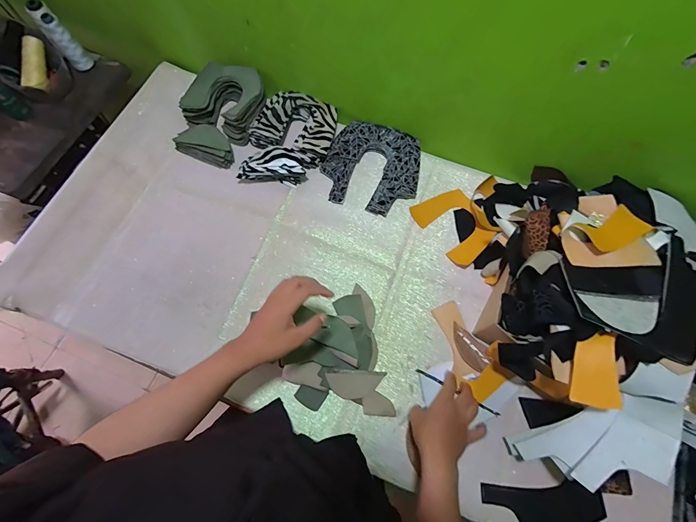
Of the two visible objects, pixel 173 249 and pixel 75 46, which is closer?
pixel 173 249

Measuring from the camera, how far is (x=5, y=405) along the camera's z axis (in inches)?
45.26

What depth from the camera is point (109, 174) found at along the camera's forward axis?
0.688m

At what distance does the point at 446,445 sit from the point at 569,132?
1.716 ft

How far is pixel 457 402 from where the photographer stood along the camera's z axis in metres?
0.498

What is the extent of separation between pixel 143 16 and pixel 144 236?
0.492 meters

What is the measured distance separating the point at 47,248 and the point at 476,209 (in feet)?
2.751

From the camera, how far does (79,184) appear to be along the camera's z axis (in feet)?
2.228

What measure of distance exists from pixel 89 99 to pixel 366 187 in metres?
0.685

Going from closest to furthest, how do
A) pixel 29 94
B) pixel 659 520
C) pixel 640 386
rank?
pixel 640 386
pixel 659 520
pixel 29 94

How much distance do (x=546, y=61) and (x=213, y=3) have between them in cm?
58.1

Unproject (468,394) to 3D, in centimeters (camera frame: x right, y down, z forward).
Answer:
(18.5, 20.6, 51.3)

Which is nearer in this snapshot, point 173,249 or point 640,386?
point 640,386

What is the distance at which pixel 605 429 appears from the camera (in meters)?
0.437

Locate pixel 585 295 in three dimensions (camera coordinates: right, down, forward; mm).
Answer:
(303, 43, 425)

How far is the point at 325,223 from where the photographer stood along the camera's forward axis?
66.7 cm

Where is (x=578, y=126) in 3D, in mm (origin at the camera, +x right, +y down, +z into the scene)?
(370, -215, 534)

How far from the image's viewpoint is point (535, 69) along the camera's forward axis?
487 mm

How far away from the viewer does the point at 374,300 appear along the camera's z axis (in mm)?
612

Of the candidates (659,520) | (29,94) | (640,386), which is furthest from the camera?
(29,94)

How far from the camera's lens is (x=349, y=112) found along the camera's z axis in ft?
2.410

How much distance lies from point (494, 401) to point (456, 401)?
0.108m

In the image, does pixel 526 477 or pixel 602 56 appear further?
pixel 526 477
